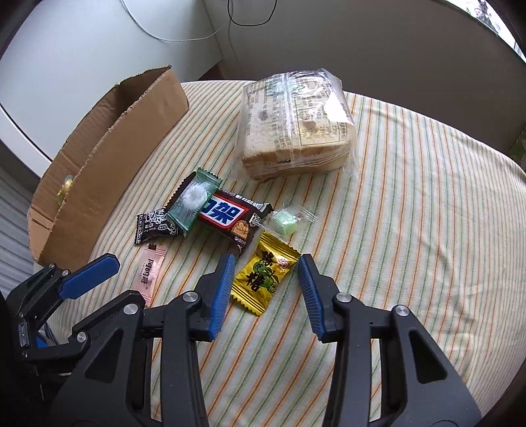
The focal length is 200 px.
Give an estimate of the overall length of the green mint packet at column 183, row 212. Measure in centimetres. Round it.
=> About 4 cm, I think.
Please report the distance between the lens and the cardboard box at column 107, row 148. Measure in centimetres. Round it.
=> Around 14 cm.
